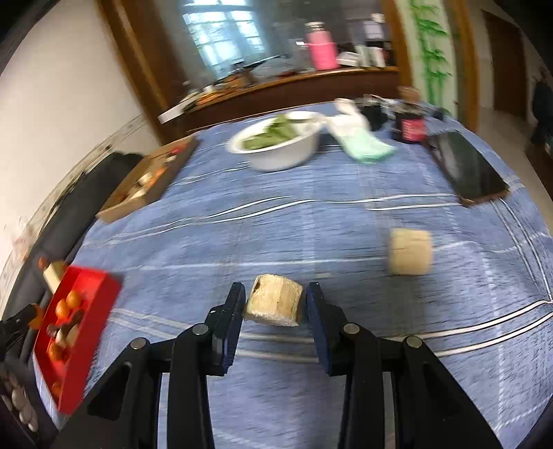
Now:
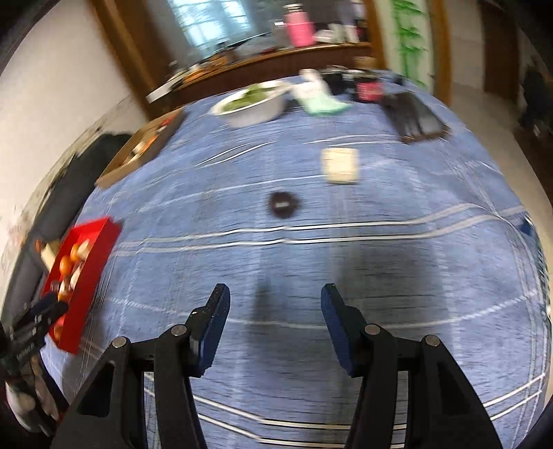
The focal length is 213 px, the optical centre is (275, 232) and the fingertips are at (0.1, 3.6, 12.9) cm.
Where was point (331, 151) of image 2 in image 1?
[400, 236]
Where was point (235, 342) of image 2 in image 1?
out of view
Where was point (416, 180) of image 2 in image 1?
[488, 269]
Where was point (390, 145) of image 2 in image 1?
[450, 210]
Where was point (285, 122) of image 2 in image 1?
[321, 169]
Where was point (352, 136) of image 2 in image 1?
[407, 196]
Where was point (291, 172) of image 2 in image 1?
[338, 249]
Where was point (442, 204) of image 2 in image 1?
[512, 304]
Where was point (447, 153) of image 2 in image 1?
[508, 221]
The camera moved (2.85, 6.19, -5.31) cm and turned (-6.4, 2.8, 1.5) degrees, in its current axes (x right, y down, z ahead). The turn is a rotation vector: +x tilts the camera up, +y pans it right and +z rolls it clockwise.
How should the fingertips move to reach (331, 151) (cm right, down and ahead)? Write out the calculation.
Match in image 1: (400, 236)
Lens distortion: too large to triangulate
Estimated depth: about 18.5 cm
Right of the camera: about 5.3 cm
Down from the camera: about -7.6 cm
Offset = (right, down, depth) - fingertips = (5.3, -7.6, 18.5) - (0.1, 3.6, 12.9) = (5.2, -11.2, 5.6) cm
Between the fingers? no
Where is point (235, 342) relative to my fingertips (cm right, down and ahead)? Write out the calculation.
Match in image 1: out of view, so can't triangulate
Estimated depth: about 13.8 cm
Right of the camera: about -2.9 cm
Down from the camera: about 8.0 cm
Offset = (right, down, depth) - fingertips = (-2.9, 8.0, 13.8) - (0.1, 3.6, 12.9) = (-3.0, 4.4, 0.9) cm
Between the fingers? no
